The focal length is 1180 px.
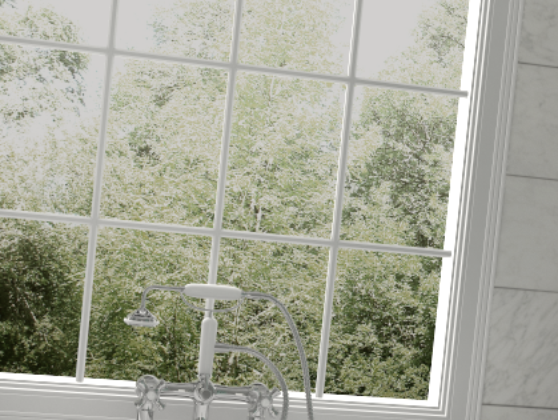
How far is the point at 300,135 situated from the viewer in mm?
8903

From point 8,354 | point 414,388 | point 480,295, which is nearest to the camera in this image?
point 480,295

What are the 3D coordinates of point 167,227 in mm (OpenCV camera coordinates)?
(-347, 54, 3661)

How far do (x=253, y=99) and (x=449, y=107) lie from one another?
1531 millimetres

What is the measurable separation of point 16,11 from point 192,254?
2.16m

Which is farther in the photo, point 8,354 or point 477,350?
point 8,354

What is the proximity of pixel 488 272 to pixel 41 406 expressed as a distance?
147 centimetres

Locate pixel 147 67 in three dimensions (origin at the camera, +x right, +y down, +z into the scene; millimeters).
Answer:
(-965, -1042, 8665)

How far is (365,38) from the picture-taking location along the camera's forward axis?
29.4 ft

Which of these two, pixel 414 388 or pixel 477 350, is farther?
pixel 414 388

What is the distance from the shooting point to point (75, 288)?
8626mm

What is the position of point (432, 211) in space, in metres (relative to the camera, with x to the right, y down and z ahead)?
(1.18, 0.01, 9.11)

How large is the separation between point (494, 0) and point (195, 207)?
519 cm

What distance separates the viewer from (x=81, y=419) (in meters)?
3.60

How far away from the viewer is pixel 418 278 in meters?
9.12

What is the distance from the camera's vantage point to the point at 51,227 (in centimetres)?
858

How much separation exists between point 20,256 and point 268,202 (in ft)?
6.11

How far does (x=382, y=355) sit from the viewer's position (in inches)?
358

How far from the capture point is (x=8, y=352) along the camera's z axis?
855cm

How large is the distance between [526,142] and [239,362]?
5.33 metres

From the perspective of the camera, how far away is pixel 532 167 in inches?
152

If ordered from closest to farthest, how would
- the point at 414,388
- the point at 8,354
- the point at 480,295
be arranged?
the point at 480,295 → the point at 8,354 → the point at 414,388

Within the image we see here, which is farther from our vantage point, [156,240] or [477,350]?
[156,240]
